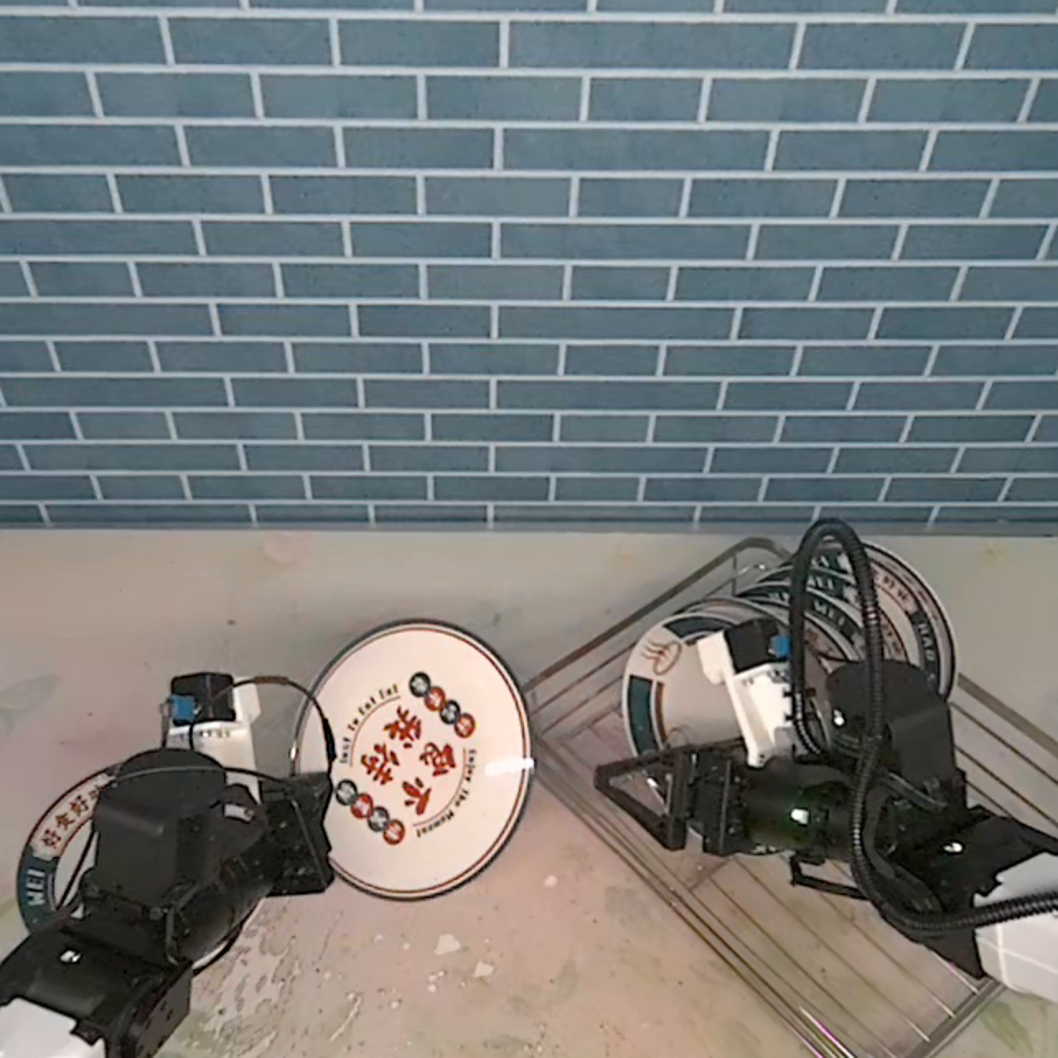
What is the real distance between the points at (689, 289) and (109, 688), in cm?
63.1
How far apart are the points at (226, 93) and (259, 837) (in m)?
0.57
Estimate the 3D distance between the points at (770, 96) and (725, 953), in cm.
65.2
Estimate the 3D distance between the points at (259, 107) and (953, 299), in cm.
61.1
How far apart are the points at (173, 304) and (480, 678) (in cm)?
45.8
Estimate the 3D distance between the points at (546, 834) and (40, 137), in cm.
68.6
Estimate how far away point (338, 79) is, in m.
0.92
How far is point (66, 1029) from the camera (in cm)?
56.9
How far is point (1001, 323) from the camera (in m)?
1.09
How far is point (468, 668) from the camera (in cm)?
88.3
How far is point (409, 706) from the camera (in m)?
0.88
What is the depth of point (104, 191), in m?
0.99
